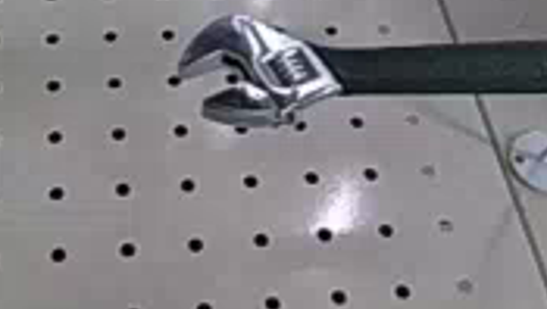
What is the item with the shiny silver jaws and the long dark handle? an adjustable wrench
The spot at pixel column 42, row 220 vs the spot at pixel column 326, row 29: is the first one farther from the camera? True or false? False
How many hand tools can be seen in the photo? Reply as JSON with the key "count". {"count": 1}
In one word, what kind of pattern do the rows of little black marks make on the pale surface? dotted
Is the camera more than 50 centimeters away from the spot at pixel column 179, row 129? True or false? False
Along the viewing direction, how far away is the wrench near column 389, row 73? 23.9 centimeters
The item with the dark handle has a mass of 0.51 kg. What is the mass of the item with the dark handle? 0.51 kg
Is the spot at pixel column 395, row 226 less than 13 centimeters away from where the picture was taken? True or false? False
